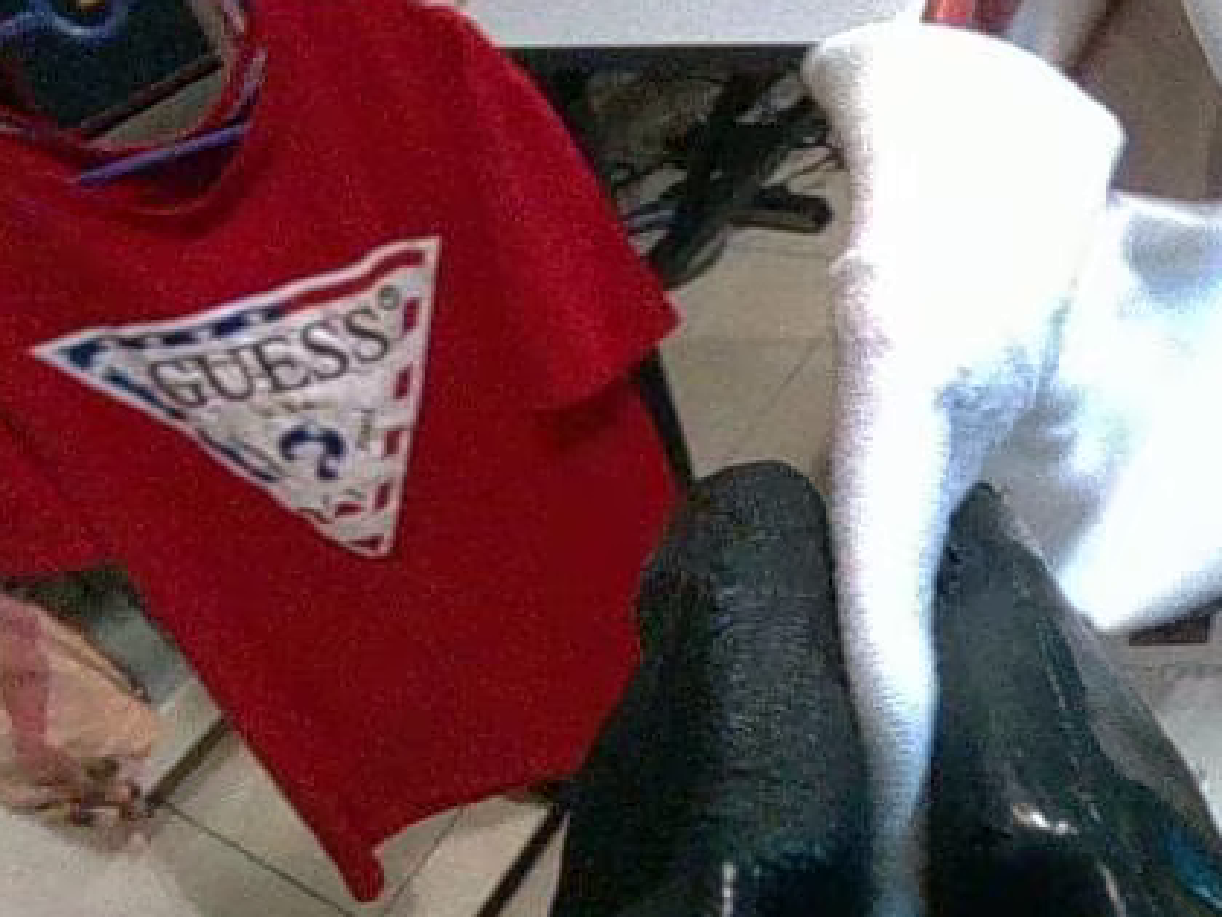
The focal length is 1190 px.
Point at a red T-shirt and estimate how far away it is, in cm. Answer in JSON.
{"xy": [298, 374], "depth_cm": 71.2}
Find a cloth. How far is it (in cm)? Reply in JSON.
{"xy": [45, 720], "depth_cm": 47.1}
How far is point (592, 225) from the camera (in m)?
0.707
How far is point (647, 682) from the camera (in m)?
0.070
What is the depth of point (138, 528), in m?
0.740
